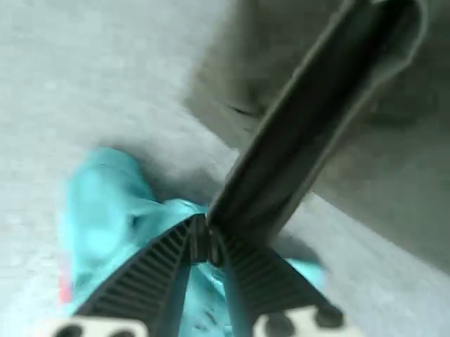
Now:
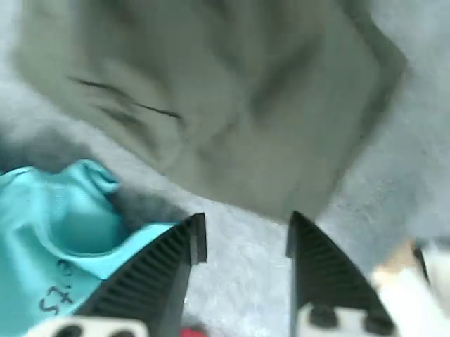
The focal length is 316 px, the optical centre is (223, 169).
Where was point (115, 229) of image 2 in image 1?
hidden
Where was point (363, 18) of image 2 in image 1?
out of view
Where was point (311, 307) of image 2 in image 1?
on the gripper
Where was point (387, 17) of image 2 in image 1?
out of view
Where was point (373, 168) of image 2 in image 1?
out of view
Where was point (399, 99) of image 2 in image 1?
out of view
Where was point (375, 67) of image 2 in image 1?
out of view
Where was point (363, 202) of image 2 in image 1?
out of view
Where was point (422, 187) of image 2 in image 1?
out of view
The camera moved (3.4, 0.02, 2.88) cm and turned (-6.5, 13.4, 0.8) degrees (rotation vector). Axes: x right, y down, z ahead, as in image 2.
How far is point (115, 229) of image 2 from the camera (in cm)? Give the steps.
Same point in image 1: hidden, so can't triangulate
Estimated depth ≈ 21.9 cm
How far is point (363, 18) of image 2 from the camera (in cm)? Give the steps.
Same point in image 1: out of view, so can't triangulate
Estimated depth ≈ 18.2 cm
